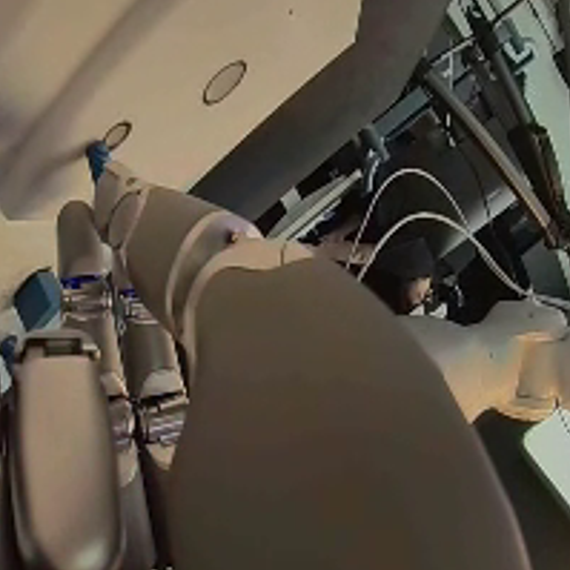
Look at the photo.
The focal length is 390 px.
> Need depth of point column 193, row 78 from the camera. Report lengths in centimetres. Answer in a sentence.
Relative to the camera, point column 193, row 78 sits at a depth of 13.2 cm.
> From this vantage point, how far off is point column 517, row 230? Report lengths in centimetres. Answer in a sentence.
Point column 517, row 230 has a depth from the camera of 288.3 cm.
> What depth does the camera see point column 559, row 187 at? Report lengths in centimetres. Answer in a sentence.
In this image, the depth of point column 559, row 187 is roughly 58.9 cm.
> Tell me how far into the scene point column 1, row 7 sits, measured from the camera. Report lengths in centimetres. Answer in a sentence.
The range from the camera to point column 1, row 7 is 4.9 cm.
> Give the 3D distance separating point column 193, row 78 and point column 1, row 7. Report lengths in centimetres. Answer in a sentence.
As the crow flies, point column 193, row 78 to point column 1, row 7 is 8.7 cm.
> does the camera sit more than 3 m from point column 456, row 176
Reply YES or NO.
NO
